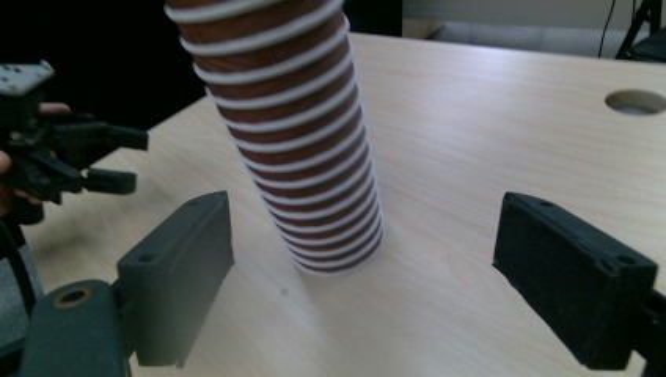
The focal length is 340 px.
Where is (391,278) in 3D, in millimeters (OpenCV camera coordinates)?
(46, 70, 262)

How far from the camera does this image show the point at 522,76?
1.400 feet

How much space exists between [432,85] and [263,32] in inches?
13.73

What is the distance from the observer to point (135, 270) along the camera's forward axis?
64 millimetres

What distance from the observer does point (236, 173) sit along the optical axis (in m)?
0.403

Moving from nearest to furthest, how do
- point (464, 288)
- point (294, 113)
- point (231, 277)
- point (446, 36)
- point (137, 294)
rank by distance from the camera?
point (137, 294) → point (294, 113) → point (464, 288) → point (231, 277) → point (446, 36)

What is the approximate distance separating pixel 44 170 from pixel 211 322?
19.6cm

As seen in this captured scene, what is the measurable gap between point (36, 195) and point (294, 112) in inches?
10.01

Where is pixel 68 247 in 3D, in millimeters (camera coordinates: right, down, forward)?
(-289, 65, 371)

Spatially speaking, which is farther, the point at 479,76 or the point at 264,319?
the point at 479,76

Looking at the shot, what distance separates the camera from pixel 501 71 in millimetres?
444

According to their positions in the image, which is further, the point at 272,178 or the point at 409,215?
the point at 409,215

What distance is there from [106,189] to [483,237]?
1.108ft

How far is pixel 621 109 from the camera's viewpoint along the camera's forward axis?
1.189ft

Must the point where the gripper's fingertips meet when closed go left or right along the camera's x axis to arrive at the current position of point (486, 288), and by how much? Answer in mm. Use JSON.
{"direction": "right", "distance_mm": 100}

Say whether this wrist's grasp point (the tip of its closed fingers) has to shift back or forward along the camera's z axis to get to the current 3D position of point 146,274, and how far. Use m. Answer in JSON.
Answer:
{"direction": "back", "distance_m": 0.048}

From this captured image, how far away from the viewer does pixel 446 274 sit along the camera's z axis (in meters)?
0.255

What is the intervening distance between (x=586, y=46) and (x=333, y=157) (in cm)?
189.6

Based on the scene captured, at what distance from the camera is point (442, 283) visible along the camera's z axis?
0.820 ft

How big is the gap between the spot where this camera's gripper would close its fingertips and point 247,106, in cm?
9.3

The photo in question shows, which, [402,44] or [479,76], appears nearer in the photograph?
[479,76]

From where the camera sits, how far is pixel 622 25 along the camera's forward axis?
1.319 metres

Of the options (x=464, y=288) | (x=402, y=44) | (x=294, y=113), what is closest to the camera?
(x=294, y=113)

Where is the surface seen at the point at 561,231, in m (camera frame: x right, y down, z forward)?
(0.050, 0.010, 0.074)

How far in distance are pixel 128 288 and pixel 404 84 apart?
0.460m

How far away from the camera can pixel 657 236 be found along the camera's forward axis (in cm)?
24.2

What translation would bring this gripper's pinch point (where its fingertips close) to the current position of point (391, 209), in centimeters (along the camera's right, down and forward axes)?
(4.5, 1.3, 19.9)
